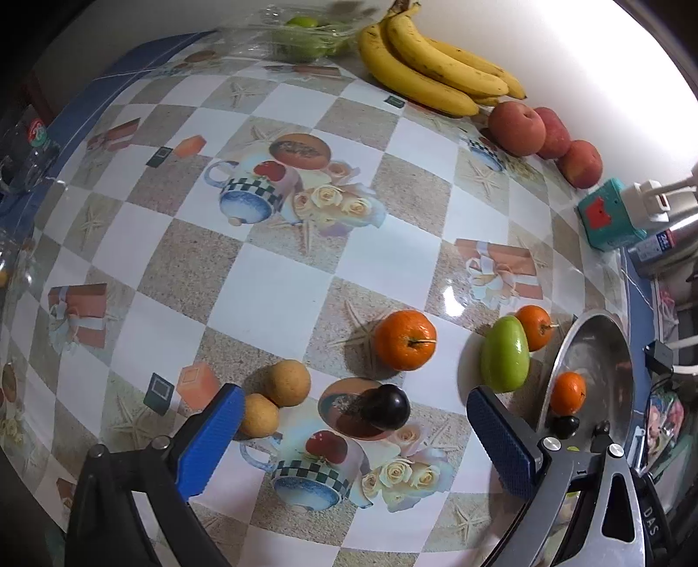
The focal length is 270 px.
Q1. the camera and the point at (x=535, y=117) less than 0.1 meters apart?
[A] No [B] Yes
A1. A

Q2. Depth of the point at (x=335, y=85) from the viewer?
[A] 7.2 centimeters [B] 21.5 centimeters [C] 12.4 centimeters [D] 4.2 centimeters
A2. B

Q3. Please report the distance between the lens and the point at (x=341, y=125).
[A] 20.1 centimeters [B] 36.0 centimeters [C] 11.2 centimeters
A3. A

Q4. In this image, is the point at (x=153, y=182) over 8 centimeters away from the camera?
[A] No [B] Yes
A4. B

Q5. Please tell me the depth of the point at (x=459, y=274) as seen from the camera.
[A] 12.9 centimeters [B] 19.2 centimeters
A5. B

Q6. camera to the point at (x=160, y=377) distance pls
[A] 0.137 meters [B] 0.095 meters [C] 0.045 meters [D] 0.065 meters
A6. A

